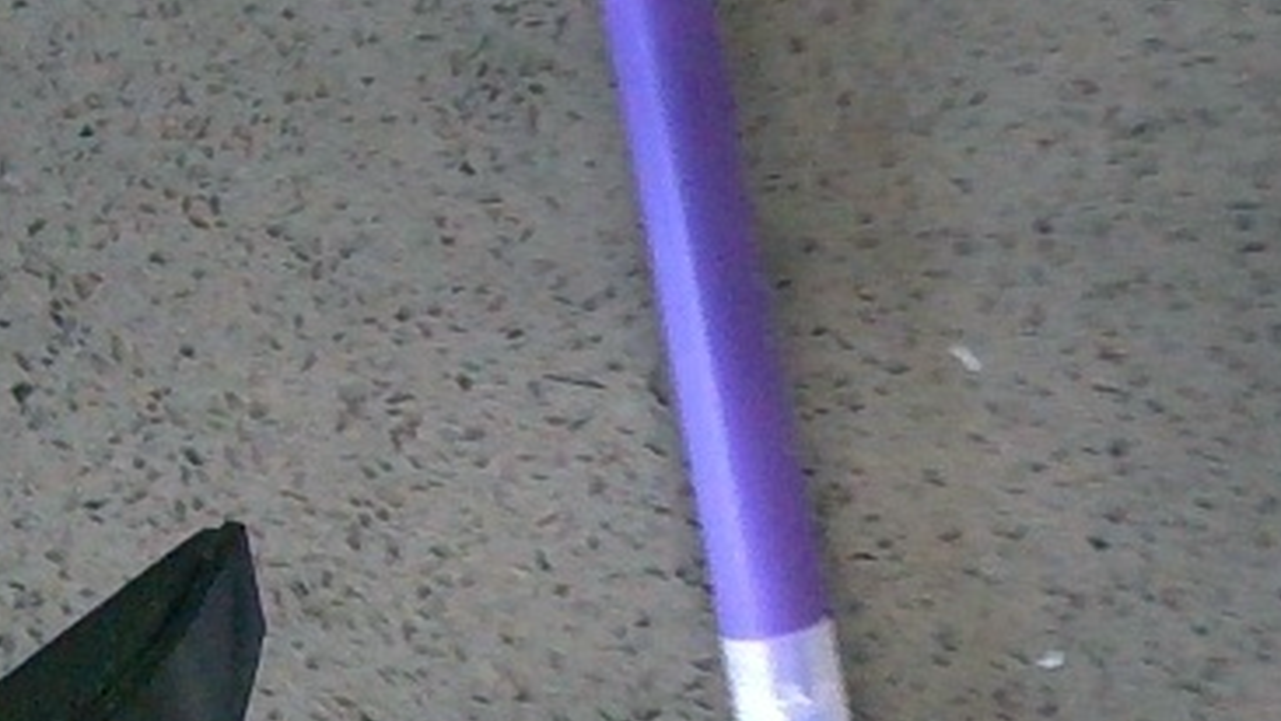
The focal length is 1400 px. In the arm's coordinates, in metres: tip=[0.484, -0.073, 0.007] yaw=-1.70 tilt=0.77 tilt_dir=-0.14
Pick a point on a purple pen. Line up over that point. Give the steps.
Purple pen: at (729, 386)
Spot straight below the gripper: (731, 609)
Offset right in the picture ≈ -0.001 m
Offset up in the picture ≈ 0.029 m
Picture right, in the arm's axes = (cos(yaw), sin(yaw)) = (cos(-1.70), sin(-1.70)) = (-0.129, -0.992)
Picture up, in the arm's axes = (-sin(yaw), cos(yaw)) = (0.992, -0.129)
Move = offset right × picture right + offset up × picture up = -0.001 × (-0.129, -0.992) + 0.029 × (0.992, -0.129) = (0.029, -0.003) m
Goal = tip + move = (0.484, -0.073) + (0.029, -0.003) = (0.513, -0.076) m
Distance to move = √(0.029² + (-0.003)²) = 0.029 m
Lined up to begin with (within 0.02 m)? 0.029 ≥ 0.02, so no
